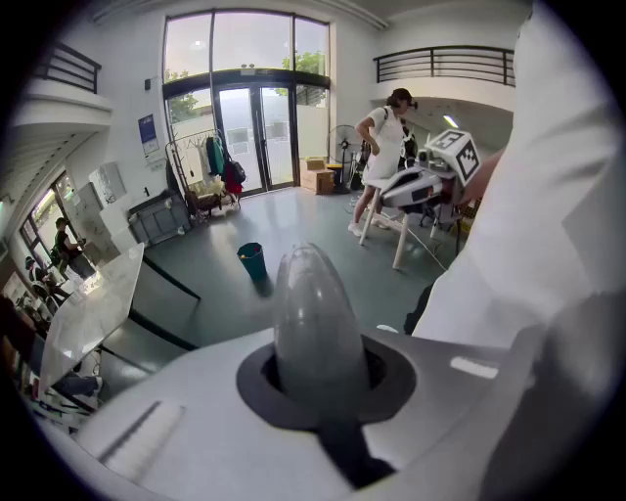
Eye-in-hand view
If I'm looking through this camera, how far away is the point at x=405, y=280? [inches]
about 49.2 in

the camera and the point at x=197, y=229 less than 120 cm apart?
nope

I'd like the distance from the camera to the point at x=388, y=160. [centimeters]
about 125.3 cm

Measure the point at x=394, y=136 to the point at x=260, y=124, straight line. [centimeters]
about 266.8 cm

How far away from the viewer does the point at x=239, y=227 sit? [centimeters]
about 207.6 cm

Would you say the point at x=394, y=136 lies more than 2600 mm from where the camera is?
nope

